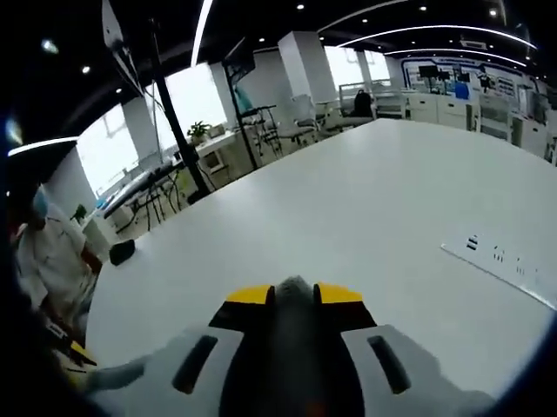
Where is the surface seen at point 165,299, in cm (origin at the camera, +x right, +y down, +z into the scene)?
(-16.5, 13.1, 18.2)

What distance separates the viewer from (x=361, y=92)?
2.025 m

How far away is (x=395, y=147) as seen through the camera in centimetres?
38.7

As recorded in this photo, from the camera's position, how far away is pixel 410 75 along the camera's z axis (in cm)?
400.4

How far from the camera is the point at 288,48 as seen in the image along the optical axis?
3214mm

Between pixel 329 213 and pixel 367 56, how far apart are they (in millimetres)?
6681

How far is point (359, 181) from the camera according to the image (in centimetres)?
30.0

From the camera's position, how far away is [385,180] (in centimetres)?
27.9

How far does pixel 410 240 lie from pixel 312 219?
133 mm

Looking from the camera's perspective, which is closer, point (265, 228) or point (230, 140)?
point (265, 228)

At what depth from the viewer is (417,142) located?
0.379 meters

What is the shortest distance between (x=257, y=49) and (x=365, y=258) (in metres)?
5.392

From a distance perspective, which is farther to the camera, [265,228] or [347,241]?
[265,228]

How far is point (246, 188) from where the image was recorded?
41.2 cm

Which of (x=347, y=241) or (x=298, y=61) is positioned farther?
(x=298, y=61)

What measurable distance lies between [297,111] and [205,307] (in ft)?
11.046

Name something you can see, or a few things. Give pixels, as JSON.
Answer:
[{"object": "seated person", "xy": [48, 261]}, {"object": "white power strip", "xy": [500, 256]}, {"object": "towel", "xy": [294, 287]}]

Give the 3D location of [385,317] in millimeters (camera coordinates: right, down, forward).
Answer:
(78, 93, 112)
